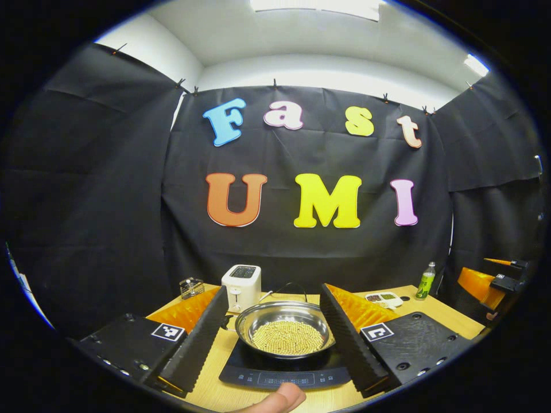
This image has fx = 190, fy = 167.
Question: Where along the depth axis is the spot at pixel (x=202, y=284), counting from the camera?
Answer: I'd estimate 24.1 in.

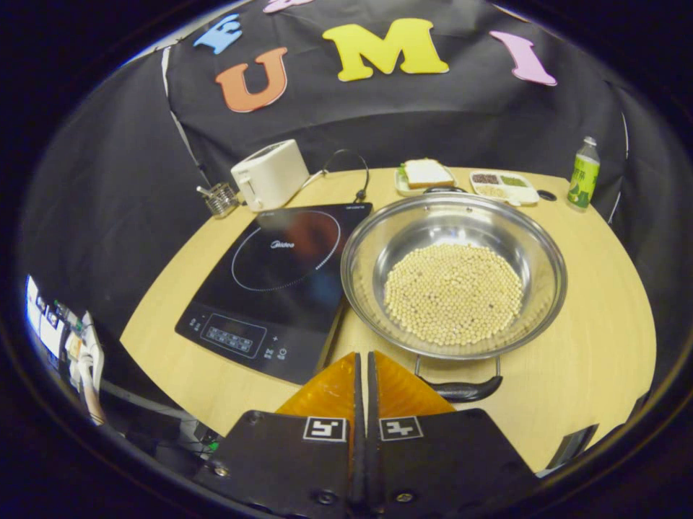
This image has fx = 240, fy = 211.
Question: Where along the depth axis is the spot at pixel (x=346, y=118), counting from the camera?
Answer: I'd estimate 25.3 in.

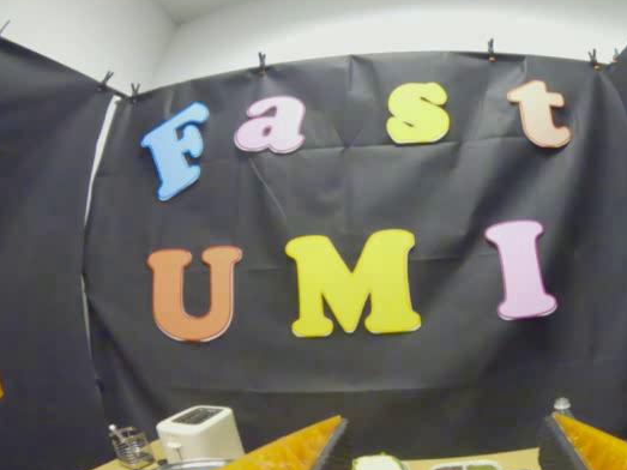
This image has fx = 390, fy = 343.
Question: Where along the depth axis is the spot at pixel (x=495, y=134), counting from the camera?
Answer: I'd estimate 42.4 in.

